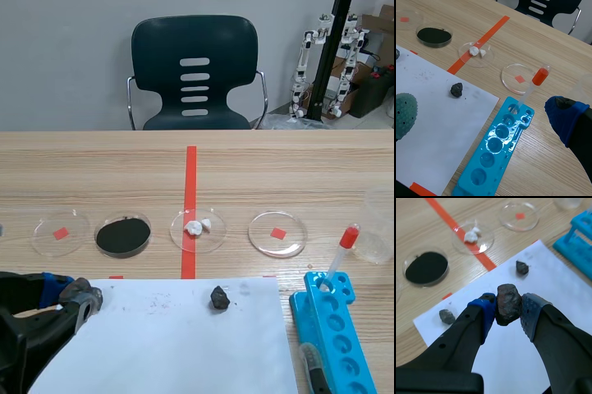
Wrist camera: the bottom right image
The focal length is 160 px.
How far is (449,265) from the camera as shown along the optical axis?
0.31 m

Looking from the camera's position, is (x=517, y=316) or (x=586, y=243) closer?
(x=517, y=316)

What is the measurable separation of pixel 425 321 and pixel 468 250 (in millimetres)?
163

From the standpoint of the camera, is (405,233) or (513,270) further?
(405,233)

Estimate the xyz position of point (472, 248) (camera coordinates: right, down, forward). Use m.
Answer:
(-0.045, -0.098, 0.331)

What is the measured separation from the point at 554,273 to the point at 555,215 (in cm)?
16.6

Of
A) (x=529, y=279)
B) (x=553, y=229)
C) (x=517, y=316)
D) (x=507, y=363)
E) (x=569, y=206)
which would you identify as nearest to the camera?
(x=517, y=316)

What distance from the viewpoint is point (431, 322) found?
0.859 ft

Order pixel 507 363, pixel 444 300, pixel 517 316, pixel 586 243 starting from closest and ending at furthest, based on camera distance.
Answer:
pixel 517 316 < pixel 507 363 < pixel 444 300 < pixel 586 243

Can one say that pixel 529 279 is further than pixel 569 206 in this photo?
No

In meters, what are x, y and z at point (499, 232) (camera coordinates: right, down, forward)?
(0.012, -0.139, 0.353)

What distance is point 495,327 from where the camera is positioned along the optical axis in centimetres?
26.3

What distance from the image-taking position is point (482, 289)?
29.2 cm

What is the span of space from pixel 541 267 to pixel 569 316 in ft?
0.35

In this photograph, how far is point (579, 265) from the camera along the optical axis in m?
0.31

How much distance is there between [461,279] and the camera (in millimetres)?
300

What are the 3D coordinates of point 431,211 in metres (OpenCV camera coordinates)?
(-0.148, -0.198, 0.374)

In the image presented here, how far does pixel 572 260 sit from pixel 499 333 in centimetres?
20.3

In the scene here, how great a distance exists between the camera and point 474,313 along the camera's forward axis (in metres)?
0.11

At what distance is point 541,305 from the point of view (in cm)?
11.6

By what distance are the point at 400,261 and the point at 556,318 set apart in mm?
317

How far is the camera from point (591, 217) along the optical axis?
278 mm

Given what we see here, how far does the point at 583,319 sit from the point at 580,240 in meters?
0.16
